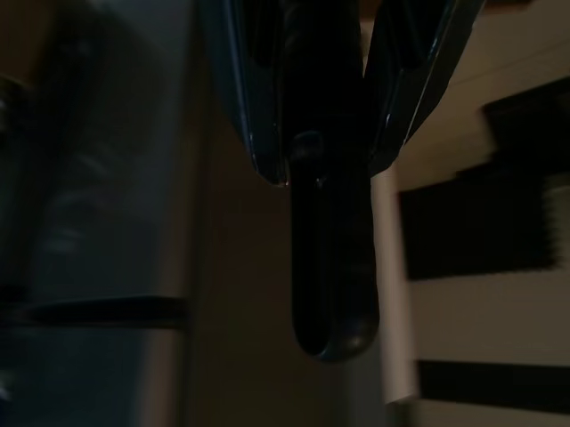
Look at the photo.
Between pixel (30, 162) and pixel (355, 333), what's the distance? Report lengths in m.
1.070 m.

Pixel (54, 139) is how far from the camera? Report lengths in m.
0.866 m.

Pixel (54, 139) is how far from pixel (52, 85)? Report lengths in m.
0.129 m.

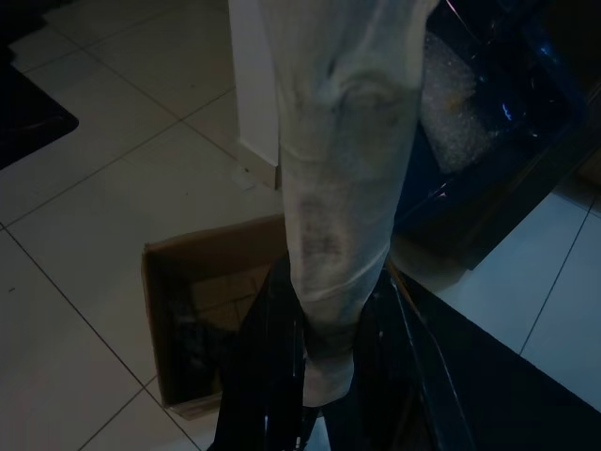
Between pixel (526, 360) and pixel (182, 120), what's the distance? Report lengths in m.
1.007 m.

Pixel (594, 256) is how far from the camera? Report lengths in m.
0.892 m.

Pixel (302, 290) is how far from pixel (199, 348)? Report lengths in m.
0.677 m.

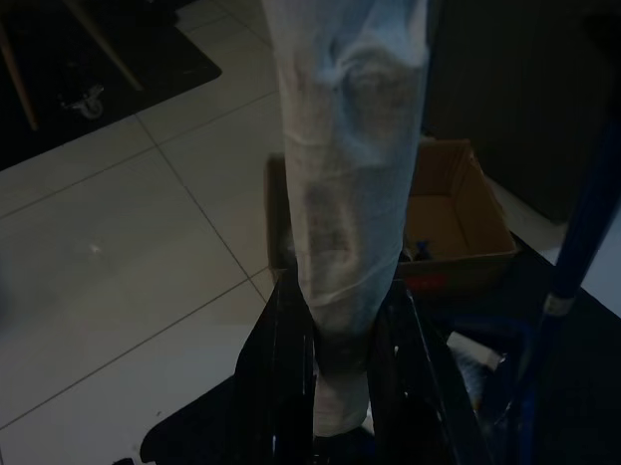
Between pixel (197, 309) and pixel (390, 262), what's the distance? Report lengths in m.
0.805 m.

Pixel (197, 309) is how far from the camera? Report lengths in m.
0.818 m.

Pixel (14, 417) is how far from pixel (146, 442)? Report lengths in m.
0.268 m.

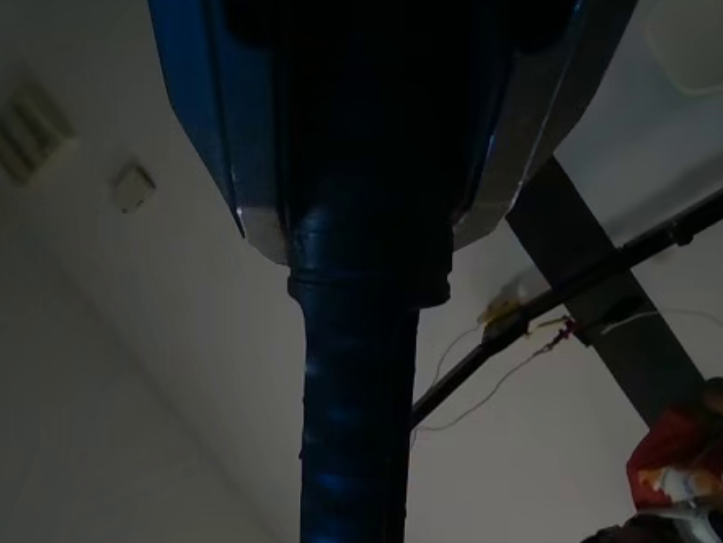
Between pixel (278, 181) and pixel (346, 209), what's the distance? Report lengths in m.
0.008 m.

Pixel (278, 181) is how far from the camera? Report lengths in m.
0.074 m.

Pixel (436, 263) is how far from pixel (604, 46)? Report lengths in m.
0.028 m.

